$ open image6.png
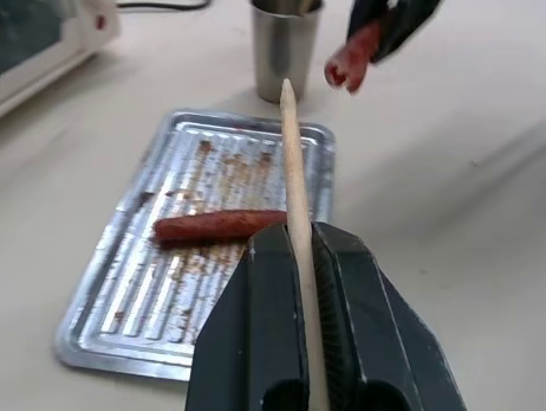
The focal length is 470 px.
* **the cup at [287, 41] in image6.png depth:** 372 mm
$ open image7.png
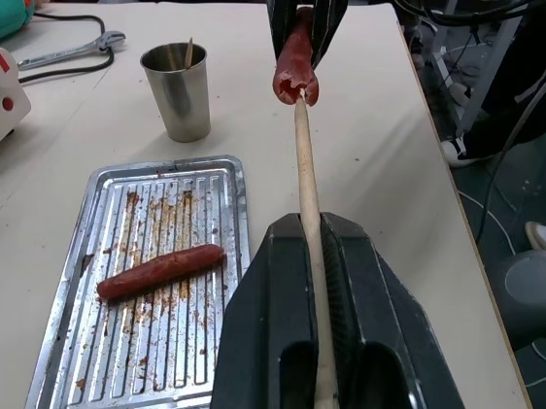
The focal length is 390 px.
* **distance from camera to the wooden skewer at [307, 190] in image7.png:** 105 mm
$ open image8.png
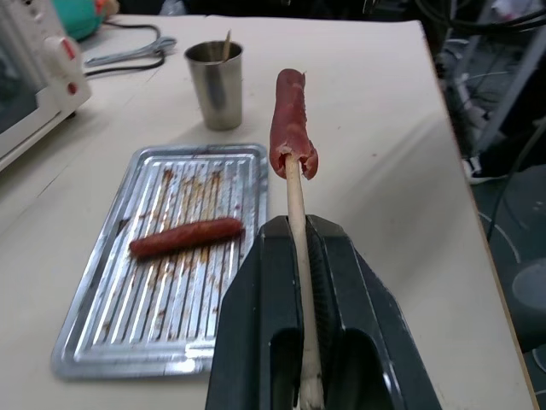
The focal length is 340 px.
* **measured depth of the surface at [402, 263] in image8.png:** 256 mm
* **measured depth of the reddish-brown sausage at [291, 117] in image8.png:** 140 mm
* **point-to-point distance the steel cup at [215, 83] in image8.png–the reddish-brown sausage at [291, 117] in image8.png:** 232 mm
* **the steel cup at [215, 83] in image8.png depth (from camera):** 343 mm
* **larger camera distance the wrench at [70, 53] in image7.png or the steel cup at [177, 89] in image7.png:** the wrench
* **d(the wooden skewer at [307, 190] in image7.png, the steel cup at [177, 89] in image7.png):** 281 mm
